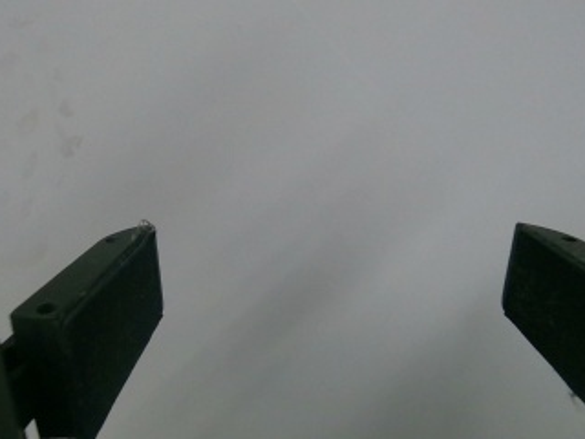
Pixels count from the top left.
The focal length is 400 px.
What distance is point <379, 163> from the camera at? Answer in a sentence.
Seen from the camera, point <379, 163> lies at a depth of 17.7 centimeters.
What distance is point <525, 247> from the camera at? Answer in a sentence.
Seen from the camera, point <525, 247> lies at a depth of 8.5 centimeters.
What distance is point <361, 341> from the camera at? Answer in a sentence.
Seen from the camera, point <361, 341> lies at a depth of 15.4 centimeters.
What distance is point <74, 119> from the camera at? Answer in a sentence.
Seen from the camera, point <74, 119> lies at a depth of 20.0 centimeters.
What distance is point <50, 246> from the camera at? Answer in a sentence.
Seen from the camera, point <50, 246> lies at a depth of 18.1 centimeters.
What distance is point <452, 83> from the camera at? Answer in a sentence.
Seen from the camera, point <452, 83> lies at a depth of 18.6 centimeters.
